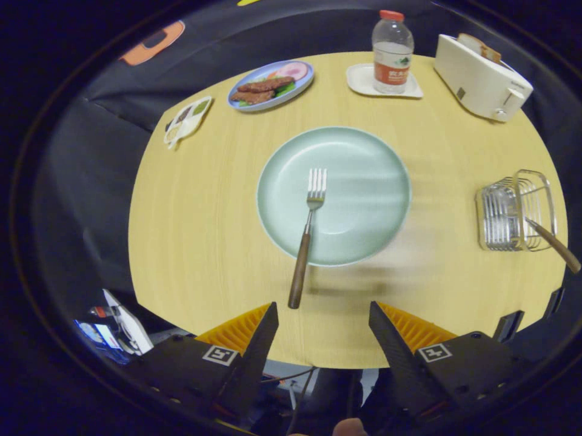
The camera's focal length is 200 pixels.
From the viewpoint of this photo, the small packet located at column 187, row 120 is 415 millimetres away.
The 3D distance between the round wooden table located at column 204, row 243 and the small white tray located at column 364, row 82 comes to 471 millimetres.
As the crow flies, the pale green plate located at column 367, row 181 to point column 396, row 211 is 60 millimetres.
